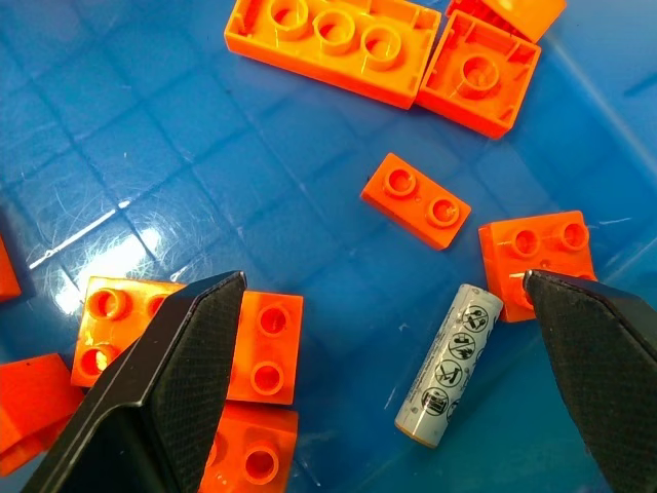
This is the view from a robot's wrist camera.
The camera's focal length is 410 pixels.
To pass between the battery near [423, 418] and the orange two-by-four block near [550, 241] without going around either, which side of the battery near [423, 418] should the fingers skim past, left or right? Right
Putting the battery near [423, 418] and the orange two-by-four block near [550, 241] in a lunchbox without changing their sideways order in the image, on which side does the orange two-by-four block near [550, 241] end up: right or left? Right
